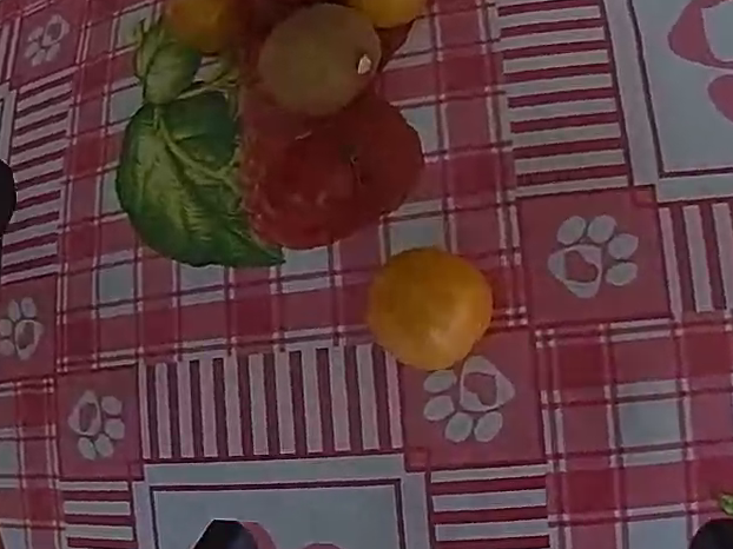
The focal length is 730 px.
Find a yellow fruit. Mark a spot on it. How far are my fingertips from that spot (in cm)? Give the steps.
Where the fingertips would meet: pixel (477, 545), depth ~ 12.9 cm
Yellow fruit: pixel (429, 310), depth ~ 13.9 cm
Forward = object depth - fingertip depth = 13.9 - 12.9 = 1.0 cm
Right of the fingertips ~ -0.9 cm
Down from the fingertips ~ -4.3 cm
Distance = sqrt(forward**2 + right**2 + down**2) = sqrt(1.0**2 + (-0.9)**2 + (-4.3)**2) = 4.5 cm
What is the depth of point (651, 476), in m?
0.147
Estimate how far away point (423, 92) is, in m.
0.164
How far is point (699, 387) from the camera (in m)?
0.147
